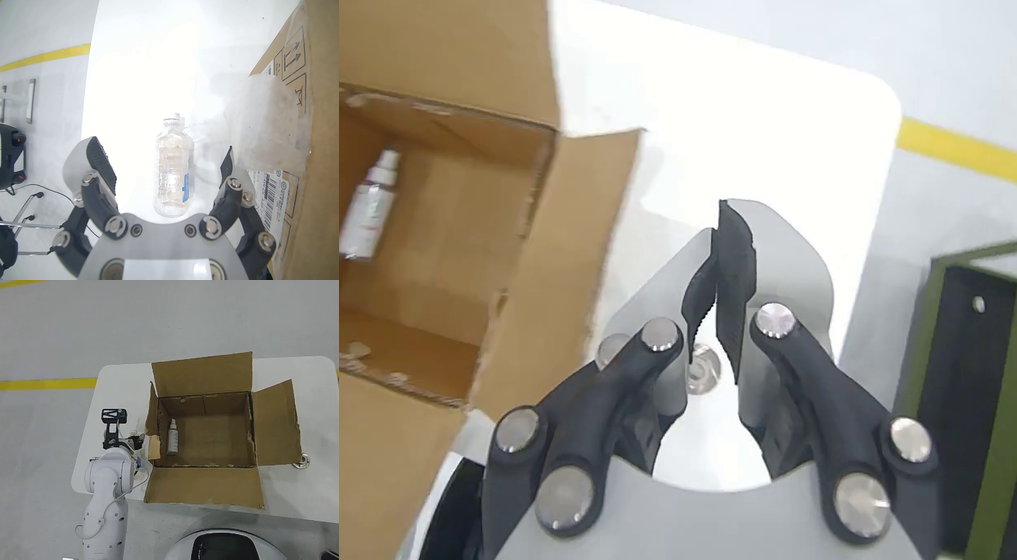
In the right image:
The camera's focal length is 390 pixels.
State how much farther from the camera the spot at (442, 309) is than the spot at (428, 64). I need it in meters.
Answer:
0.181
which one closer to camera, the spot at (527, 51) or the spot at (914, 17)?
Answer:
spot at (527, 51)
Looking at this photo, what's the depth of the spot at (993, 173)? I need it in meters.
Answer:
1.041
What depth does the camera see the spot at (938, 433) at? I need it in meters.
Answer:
0.874
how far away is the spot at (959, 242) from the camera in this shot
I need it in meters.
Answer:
1.036
